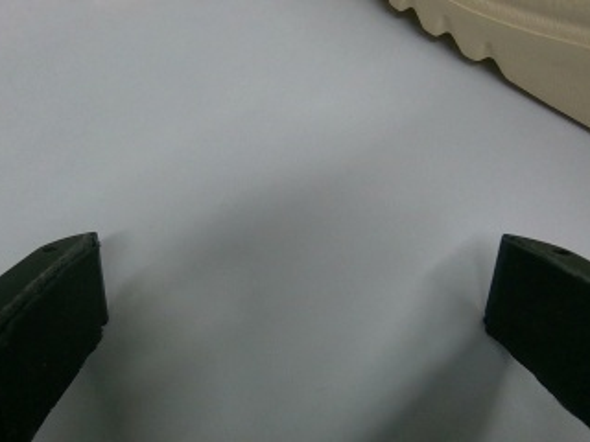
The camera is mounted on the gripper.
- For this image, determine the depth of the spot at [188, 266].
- 12.0cm.
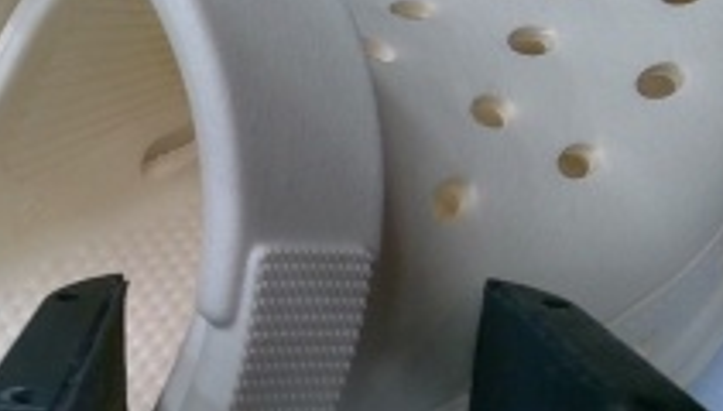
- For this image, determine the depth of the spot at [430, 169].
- 11.2cm.
